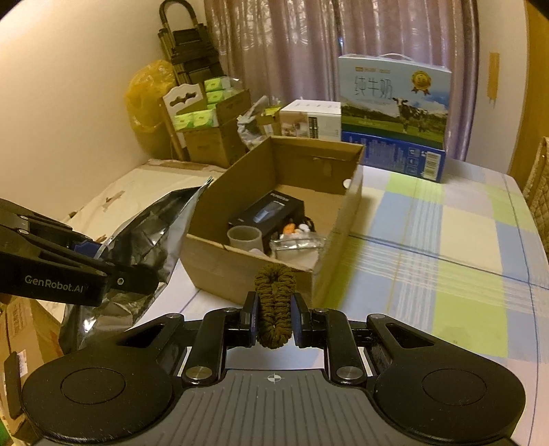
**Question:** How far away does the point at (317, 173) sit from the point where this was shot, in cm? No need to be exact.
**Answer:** 55 cm

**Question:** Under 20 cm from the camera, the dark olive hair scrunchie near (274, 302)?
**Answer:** yep

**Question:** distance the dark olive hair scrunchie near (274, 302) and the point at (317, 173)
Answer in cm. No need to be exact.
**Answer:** 46 cm

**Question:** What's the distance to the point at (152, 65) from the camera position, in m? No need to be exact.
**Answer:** 1.25 m

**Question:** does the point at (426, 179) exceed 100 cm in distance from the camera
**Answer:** nope

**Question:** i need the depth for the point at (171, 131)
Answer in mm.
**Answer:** 1359 mm

